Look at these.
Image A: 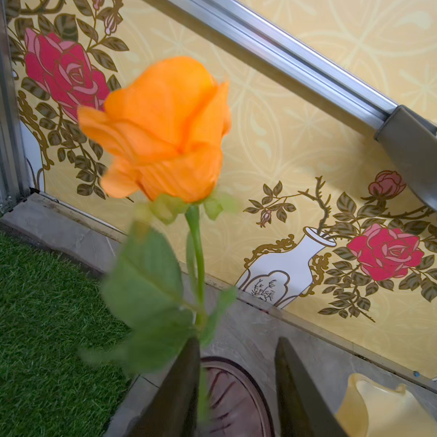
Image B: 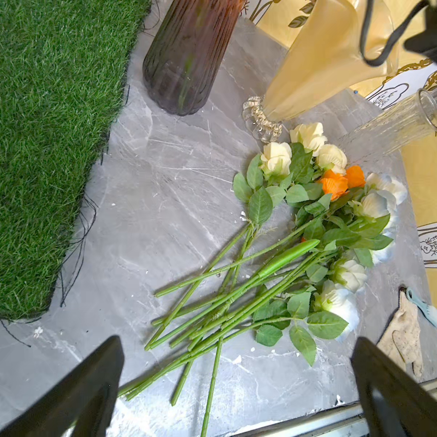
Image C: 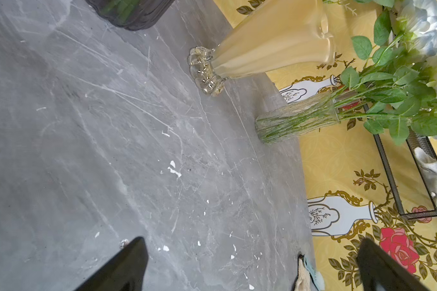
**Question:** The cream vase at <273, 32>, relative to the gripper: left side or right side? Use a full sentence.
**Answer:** Measured against the claw, the cream vase at <273, 32> lies right.

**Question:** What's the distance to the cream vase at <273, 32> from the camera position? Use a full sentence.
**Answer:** The camera's distance to the cream vase at <273, 32> comes out to 30.2 cm.

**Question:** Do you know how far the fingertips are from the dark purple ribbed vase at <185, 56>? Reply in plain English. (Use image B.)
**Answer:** Distance from the fingertips to the dark purple ribbed vase at <185, 56>: 32.0 cm.

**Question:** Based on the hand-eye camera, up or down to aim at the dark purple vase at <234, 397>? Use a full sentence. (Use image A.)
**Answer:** Per the wrist feed, pointing the jaws at the dark purple vase at <234, 397> needs a move down.

